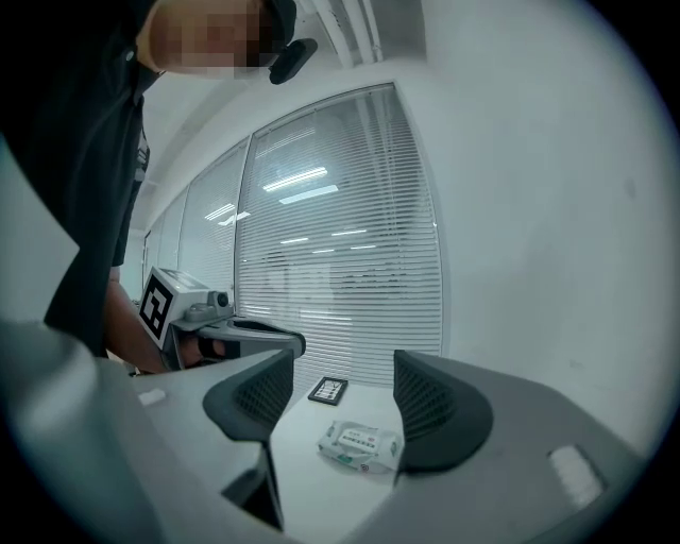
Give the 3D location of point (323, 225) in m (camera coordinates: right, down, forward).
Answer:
(-0.084, -0.222, 0.765)

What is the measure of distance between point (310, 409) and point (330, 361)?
257 millimetres

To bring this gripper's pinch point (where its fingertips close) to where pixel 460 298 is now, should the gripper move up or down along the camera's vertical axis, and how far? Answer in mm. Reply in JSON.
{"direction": "down", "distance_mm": 50}

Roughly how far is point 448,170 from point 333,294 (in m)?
0.762

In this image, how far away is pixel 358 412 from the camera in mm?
455

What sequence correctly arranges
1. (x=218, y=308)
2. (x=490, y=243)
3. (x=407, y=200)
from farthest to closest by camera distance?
(x=407, y=200)
(x=490, y=243)
(x=218, y=308)

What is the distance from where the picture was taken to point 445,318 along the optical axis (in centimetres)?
55.9

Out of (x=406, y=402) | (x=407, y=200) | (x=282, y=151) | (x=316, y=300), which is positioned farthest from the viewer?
(x=282, y=151)

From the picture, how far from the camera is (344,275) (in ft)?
2.359

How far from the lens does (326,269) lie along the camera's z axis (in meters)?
0.749

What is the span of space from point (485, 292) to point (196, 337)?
777mm

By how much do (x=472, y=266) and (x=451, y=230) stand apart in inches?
6.42

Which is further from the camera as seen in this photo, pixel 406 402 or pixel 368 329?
pixel 368 329

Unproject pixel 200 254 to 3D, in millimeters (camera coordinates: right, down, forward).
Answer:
(-1243, -150, 1158)

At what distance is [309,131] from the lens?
84.0cm

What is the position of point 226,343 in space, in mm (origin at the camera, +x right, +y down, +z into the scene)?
(-103, 65, 121)

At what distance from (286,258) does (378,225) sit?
0.498 meters

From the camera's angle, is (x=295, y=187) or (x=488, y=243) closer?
(x=488, y=243)

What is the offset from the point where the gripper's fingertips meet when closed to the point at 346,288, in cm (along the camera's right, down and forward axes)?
(3.4, 2.3, 60.7)

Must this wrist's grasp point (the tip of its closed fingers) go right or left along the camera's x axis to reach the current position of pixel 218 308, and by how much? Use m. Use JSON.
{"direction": "left", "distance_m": 0.138}

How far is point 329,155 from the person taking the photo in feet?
2.551

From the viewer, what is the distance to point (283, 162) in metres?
0.888

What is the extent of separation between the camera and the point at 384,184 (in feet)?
2.216

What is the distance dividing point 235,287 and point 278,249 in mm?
429

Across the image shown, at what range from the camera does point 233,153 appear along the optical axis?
1114 millimetres

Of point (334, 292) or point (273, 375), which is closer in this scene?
point (273, 375)

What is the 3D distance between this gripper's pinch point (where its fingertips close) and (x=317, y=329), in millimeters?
693
